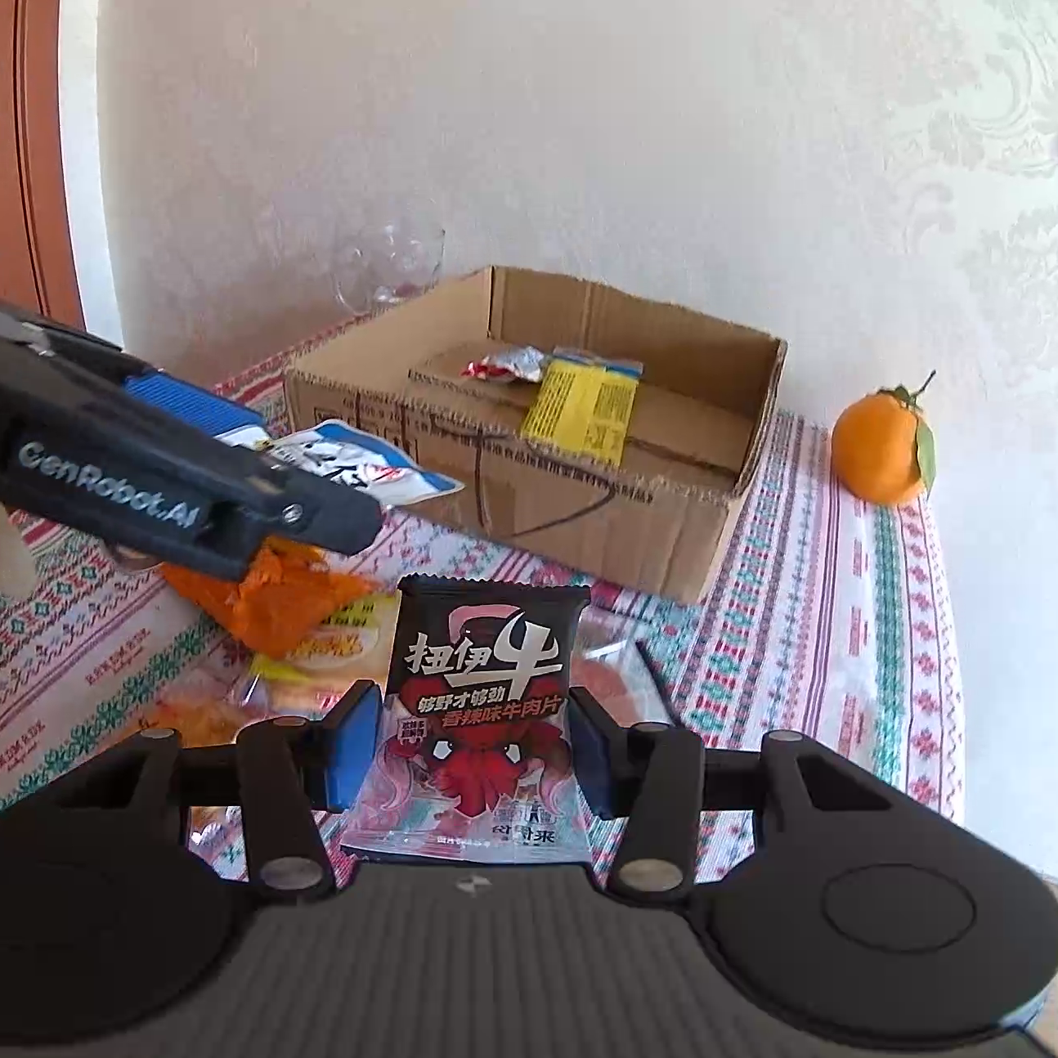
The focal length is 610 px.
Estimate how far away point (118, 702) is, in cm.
22.8
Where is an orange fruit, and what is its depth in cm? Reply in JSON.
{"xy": [881, 446], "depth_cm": 35.0}
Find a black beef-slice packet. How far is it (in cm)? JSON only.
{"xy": [481, 653], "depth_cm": 14.7}
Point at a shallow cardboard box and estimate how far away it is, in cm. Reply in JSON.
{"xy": [654, 521], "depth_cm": 25.5}
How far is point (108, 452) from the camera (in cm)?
8.3
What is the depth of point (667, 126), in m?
0.377
